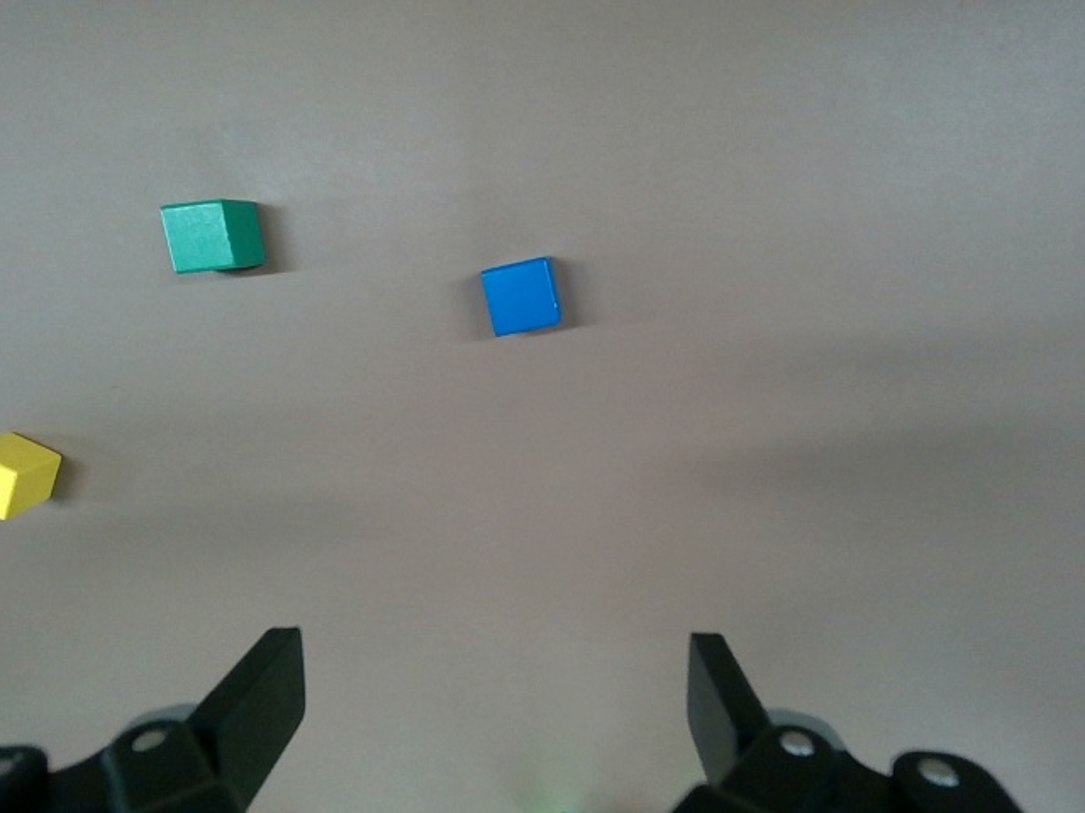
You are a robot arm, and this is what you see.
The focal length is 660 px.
### Approaching the blue block at (521, 292) to sweep it over to the green cube at (212, 236): come at it from the right or left, in camera terms? Answer in JSON.
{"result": "right"}

### If I put my fingers on the left side of the green cube at (212, 236), from the camera's view, are they between the green cube at (212, 236) and the blue block at (521, 292)? Answer in JSON.
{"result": "no"}

